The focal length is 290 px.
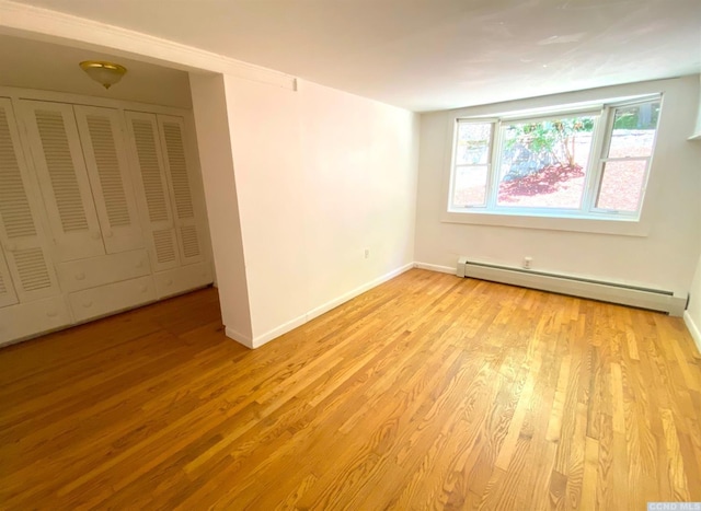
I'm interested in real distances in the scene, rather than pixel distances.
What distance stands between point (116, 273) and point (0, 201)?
3.36 ft

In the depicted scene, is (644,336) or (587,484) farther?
(644,336)

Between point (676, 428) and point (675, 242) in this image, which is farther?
point (675, 242)

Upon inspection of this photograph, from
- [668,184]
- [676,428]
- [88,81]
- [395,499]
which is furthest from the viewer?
[668,184]

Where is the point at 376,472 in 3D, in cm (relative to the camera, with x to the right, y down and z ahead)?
(13, 108, 146)

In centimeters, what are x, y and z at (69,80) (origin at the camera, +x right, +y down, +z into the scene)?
(-223, -139, 233)

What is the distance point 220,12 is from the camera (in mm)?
1433

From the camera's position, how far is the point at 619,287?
3.17 metres

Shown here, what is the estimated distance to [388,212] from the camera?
12.8ft

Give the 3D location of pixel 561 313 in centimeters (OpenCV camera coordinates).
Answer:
(220, 60, 306)

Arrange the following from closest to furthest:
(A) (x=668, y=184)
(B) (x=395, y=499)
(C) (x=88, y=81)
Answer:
1. (B) (x=395, y=499)
2. (C) (x=88, y=81)
3. (A) (x=668, y=184)

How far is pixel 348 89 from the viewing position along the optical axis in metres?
2.86

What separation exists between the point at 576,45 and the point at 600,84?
1.41 meters

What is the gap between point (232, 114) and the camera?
6.84ft

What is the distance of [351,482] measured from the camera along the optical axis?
4.64 ft

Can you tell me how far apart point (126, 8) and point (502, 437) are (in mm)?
2900

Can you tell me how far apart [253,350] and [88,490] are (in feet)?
3.98

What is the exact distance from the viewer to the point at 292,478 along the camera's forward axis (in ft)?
4.70

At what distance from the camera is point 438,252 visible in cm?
446

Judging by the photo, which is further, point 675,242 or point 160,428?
point 675,242

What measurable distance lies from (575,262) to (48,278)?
5519 millimetres

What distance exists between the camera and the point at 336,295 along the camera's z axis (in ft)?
10.9

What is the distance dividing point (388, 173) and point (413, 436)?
9.75 ft
